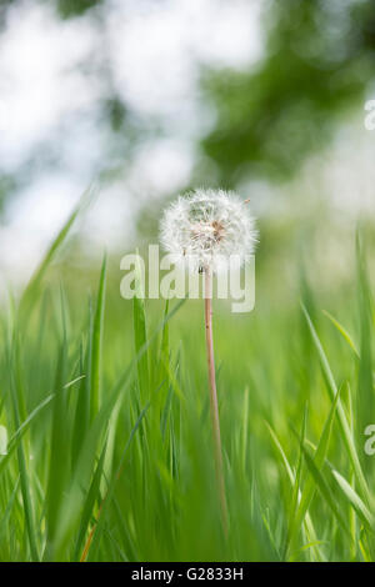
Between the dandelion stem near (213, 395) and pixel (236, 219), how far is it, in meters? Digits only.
0.135
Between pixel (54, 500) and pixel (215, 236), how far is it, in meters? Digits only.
0.176
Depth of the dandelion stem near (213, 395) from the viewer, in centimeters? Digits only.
38.5
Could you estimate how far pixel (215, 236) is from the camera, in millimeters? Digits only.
464
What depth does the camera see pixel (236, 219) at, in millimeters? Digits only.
483
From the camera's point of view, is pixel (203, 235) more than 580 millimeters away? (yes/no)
No
